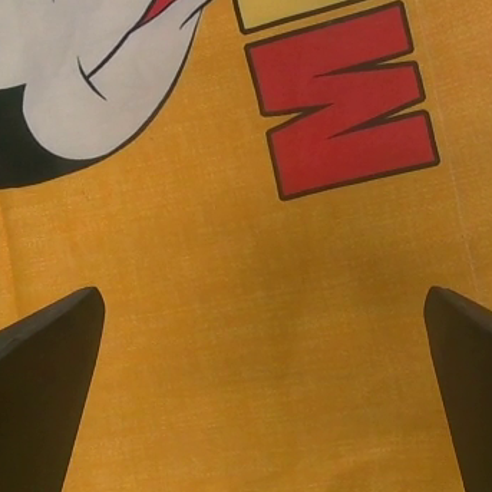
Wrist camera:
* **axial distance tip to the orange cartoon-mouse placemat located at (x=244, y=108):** 5.4 inches
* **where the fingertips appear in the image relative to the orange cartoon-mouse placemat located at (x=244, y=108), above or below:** below
